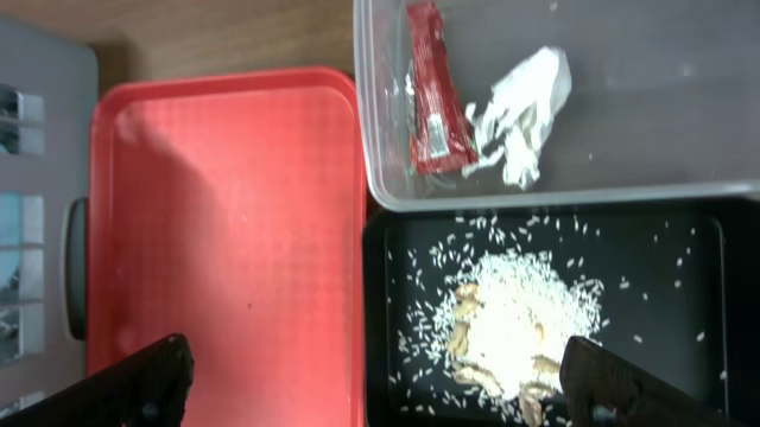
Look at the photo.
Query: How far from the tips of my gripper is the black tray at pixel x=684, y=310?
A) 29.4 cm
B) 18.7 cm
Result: A
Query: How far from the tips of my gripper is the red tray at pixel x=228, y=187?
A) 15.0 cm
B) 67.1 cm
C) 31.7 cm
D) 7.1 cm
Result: C
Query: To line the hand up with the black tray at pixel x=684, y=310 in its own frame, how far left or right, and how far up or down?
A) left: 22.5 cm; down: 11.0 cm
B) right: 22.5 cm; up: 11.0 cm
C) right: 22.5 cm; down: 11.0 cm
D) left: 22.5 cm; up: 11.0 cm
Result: C
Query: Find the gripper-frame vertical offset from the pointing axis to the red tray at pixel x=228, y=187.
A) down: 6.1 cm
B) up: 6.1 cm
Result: A
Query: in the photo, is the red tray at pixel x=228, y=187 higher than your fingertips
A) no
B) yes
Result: B
